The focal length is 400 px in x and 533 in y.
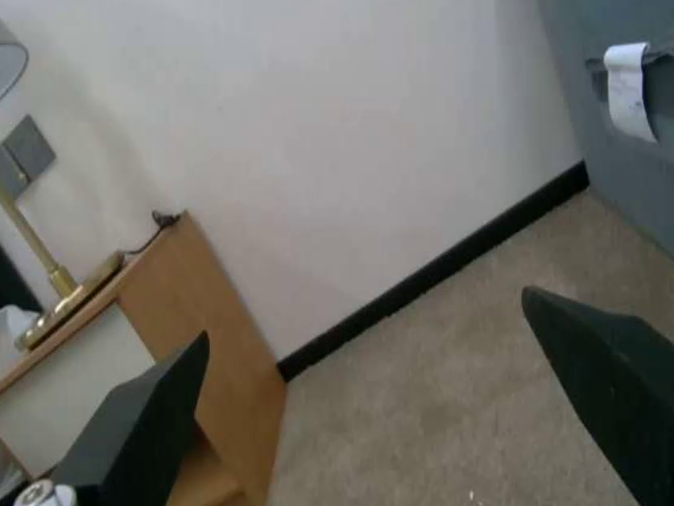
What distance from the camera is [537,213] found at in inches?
35.16

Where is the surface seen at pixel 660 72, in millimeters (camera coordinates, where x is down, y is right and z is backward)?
(-147, 351, -421)

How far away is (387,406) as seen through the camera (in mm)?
774

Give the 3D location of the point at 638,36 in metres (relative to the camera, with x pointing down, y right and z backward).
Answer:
(-0.196, 0.365, -0.469)

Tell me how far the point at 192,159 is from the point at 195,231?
125 millimetres

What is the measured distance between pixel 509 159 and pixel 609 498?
55.7 centimetres

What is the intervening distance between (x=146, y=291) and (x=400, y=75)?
23.29 inches

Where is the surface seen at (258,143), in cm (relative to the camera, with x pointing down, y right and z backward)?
(-18.4, -17.6, -88.8)

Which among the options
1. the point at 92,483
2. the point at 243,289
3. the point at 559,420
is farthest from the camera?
the point at 243,289

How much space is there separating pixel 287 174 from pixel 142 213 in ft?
1.205

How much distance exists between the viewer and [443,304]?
2.918 ft

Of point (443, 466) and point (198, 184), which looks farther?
point (198, 184)

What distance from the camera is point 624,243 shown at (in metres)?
0.702

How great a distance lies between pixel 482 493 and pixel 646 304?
33.2 centimetres

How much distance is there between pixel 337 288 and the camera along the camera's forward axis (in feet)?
3.212

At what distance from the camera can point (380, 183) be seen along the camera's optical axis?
0.896 metres

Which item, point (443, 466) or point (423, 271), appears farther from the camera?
point (423, 271)

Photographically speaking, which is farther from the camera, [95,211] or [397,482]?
[95,211]

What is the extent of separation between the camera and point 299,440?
2.823ft

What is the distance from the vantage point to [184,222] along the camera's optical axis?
0.889 m

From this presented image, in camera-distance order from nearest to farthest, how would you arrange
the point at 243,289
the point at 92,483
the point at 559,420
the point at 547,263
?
the point at 92,483 → the point at 559,420 → the point at 547,263 → the point at 243,289

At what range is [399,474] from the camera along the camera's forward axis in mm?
647

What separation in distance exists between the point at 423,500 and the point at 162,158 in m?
0.766
